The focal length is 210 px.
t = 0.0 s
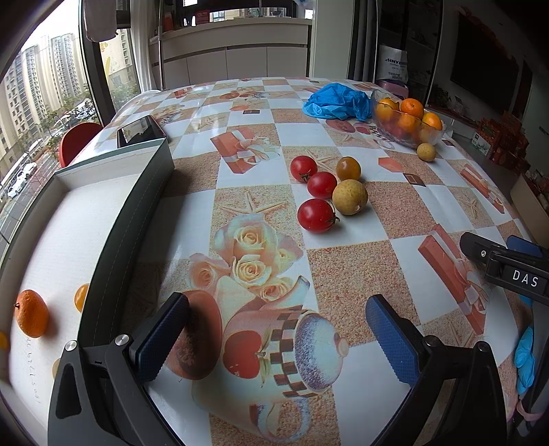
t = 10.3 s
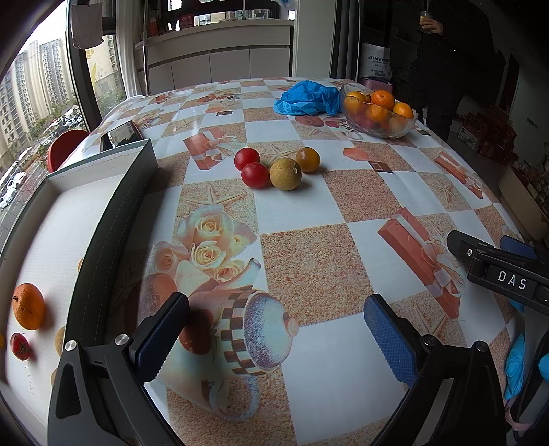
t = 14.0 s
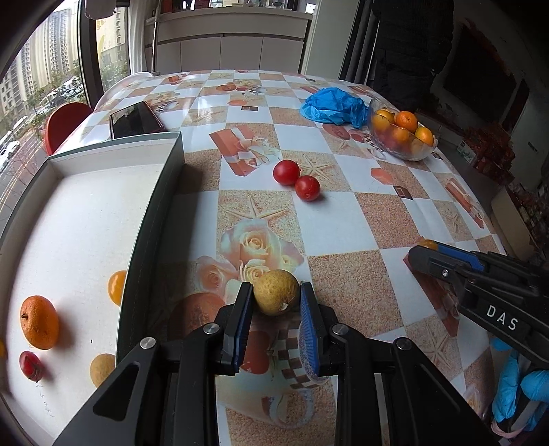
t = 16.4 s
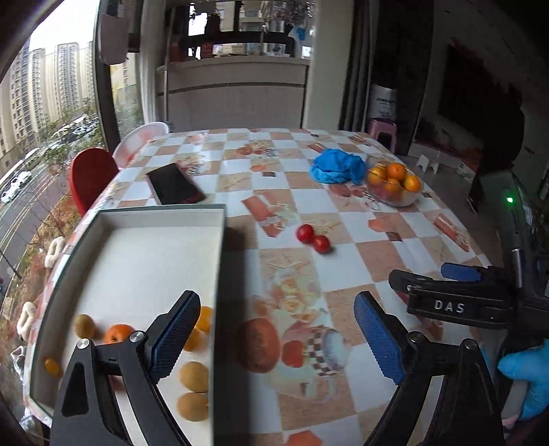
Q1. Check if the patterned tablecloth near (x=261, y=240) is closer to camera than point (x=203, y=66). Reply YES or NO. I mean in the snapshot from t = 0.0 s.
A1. YES

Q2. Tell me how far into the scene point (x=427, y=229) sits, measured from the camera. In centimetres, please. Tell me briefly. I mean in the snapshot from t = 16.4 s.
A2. The depth is 31.0 centimetres.

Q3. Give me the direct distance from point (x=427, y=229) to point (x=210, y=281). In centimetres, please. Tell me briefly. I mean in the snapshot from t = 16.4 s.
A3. About 35.7 centimetres, straight-line.

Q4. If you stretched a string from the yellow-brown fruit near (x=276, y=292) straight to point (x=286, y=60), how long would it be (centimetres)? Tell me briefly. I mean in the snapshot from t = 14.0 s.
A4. approx 164.7 centimetres

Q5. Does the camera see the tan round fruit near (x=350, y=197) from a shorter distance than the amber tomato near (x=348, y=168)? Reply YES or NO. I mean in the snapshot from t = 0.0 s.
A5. YES

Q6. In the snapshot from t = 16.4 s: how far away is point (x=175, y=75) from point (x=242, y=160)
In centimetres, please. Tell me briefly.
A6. Looks like 137.8 centimetres.

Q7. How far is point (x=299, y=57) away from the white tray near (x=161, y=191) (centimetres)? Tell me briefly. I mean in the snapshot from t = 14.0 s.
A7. Close to 161.6 centimetres.

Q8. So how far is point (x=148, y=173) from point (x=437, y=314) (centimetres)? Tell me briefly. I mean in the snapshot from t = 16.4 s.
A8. Approximately 49.6 centimetres.

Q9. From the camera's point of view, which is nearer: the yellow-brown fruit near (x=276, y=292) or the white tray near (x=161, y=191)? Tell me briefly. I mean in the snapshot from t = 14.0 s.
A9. The yellow-brown fruit is nearer the lens.

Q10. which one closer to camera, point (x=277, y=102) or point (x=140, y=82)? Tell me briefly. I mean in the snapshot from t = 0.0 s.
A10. Looks like point (x=277, y=102).

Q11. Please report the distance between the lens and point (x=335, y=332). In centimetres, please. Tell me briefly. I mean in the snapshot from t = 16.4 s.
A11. 18.4 centimetres or so.

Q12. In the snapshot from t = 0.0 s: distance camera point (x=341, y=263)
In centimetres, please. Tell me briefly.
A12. Close to 13.1 centimetres.

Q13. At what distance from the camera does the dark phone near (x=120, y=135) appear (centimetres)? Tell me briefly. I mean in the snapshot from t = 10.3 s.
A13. That's 26.0 centimetres.

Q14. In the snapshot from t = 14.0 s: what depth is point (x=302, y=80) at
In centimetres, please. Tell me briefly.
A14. Close to 44.2 centimetres.

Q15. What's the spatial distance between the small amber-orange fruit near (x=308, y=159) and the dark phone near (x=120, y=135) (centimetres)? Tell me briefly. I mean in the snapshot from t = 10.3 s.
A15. My estimate is 32.5 centimetres.

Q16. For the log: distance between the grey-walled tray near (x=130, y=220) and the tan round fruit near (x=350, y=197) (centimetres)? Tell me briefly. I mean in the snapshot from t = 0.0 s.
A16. About 15.2 centimetres apart.

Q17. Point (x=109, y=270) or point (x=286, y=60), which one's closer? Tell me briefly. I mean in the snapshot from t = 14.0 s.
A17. It looks like point (x=109, y=270) is nearer.

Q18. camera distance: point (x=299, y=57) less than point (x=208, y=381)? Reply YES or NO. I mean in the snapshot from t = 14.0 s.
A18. NO

